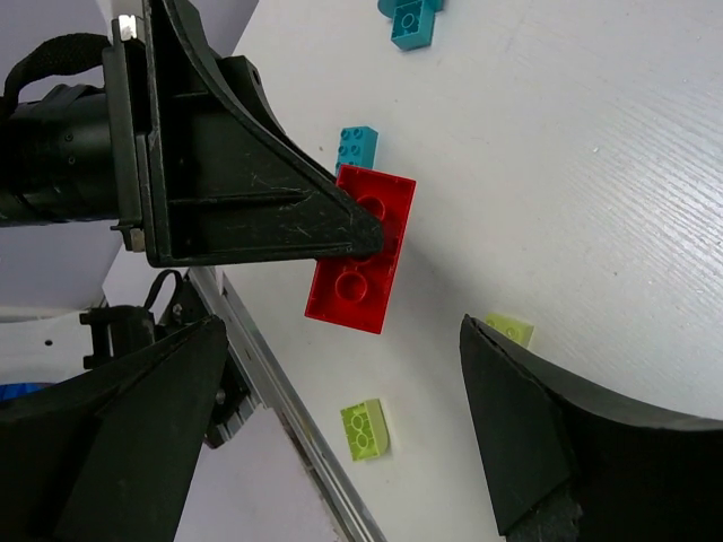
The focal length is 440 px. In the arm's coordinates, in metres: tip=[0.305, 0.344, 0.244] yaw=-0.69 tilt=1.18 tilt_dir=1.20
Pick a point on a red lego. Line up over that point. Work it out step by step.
Red lego: at (350, 294)
Going straight down, the gripper lands at: (541, 344)
Gap right in the image ≈ -0.016 m
Gap up in the image ≈ 0.015 m
Image right, in the arm's axes = (cos(yaw), sin(yaw)) = (cos(-0.69), sin(-0.69)) = (0.771, -0.637)
Image up, in the arm's axes = (-sin(yaw), cos(yaw)) = (0.637, 0.771)
Move = gap right × image right + gap up × image up = -0.016 × (0.771, -0.637) + 0.015 × (0.637, 0.771) = (-0.003, 0.022) m
Target = tip + move = (0.305, 0.344) + (-0.003, 0.022) = (0.302, 0.366) m
Length of the move = √((-0.003)² + 0.022²) = 0.022 m
Lined up to begin with (within 0.02 m)? 0.022 ≥ 0.02, so no
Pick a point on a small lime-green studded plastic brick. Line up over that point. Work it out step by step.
Small lime-green studded plastic brick: at (365, 426)
Going straight down, the gripper lands at: (541, 344)
Gap right in the image ≈ -0.152 m
Gap up in the image ≈ -0.069 m
Image right, in the arm's axes = (cos(yaw), sin(yaw)) = (cos(-0.69), sin(-0.69)) = (0.771, -0.637)
Image up, in the arm's axes = (-sin(yaw), cos(yaw)) = (0.637, 0.771)
Move = gap right × image right + gap up × image up = -0.152 × (0.771, -0.637) + (-0.069) × (0.637, 0.771) = (-0.161, 0.044) m
Target = tip + move = (0.305, 0.344) + (-0.161, 0.044) = (0.144, 0.388) m
Length of the move = √((-0.161)² + 0.044²) = 0.167 m
Lined up to begin with (within 0.02 m)? 0.167 ≥ 0.02, so no
